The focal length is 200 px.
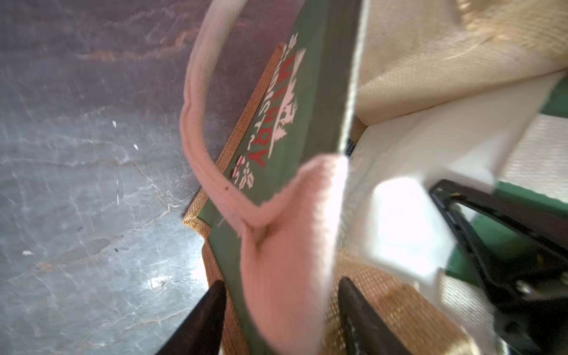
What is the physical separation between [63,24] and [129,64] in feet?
0.193

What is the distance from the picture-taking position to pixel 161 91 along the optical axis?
0.227 meters

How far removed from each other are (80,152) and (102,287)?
0.456 ft

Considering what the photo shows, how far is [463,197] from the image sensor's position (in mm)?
131

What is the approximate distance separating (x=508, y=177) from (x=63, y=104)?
1.209 feet

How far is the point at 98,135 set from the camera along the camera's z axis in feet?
0.687

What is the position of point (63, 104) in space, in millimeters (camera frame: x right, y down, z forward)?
(-218, -66, 198)

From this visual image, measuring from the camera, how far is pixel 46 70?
0.192 meters

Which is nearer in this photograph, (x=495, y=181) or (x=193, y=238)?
(x=495, y=181)

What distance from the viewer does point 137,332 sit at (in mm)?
234

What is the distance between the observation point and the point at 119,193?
0.719ft

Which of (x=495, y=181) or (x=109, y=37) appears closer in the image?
(x=495, y=181)

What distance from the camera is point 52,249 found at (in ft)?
0.662

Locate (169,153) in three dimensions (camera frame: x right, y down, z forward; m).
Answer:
(-0.132, -0.024, 0.234)

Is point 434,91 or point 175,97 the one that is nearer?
point 434,91

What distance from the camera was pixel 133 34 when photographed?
215 millimetres

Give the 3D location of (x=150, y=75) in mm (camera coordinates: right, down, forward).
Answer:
(-147, -106, 223)

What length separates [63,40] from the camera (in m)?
0.195

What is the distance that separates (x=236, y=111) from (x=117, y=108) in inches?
4.98

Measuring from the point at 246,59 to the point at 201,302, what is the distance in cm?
26.2

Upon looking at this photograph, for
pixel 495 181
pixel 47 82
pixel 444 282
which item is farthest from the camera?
pixel 47 82

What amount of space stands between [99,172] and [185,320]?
22.2 cm

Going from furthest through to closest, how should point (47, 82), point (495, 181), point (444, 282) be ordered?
point (47, 82) → point (444, 282) → point (495, 181)
